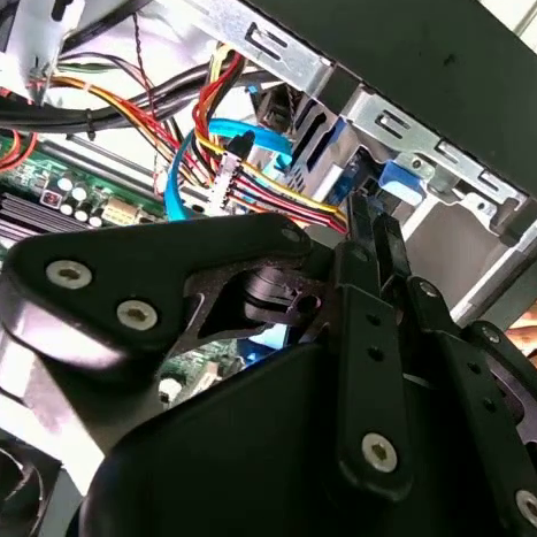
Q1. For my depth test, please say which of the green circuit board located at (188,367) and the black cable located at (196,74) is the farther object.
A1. the green circuit board

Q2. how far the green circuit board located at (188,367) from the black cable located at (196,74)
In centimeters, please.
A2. 26.7 centimetres

